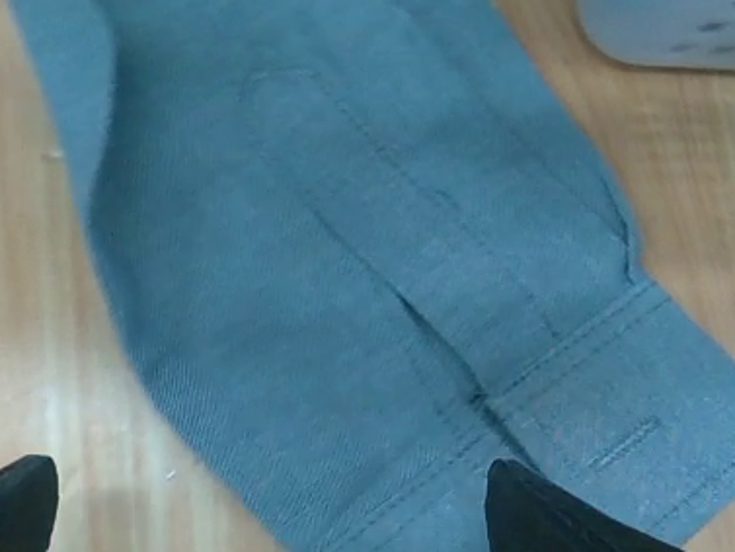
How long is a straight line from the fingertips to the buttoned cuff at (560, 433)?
7.4 cm

